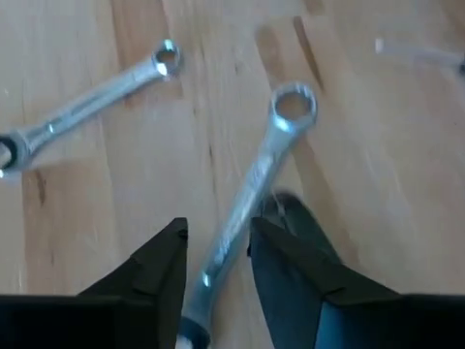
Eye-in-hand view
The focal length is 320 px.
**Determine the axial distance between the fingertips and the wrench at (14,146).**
0.055 meters

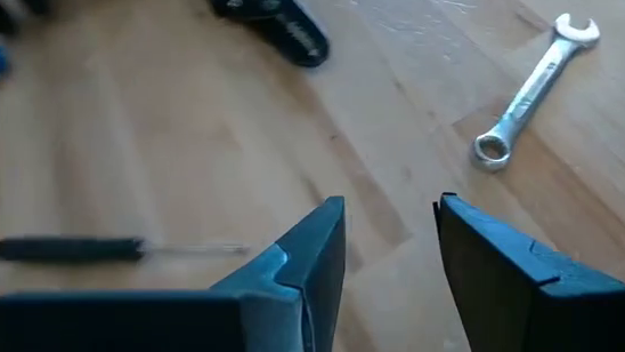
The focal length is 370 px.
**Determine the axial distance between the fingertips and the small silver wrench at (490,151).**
0.056 meters

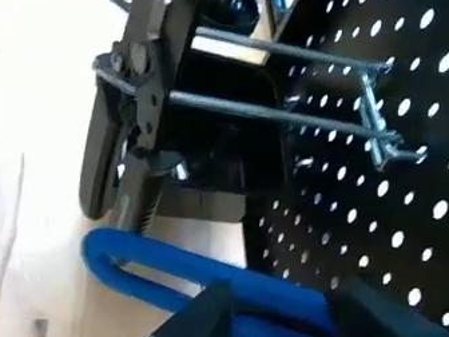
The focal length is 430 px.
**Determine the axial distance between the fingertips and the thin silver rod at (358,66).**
0.121 meters

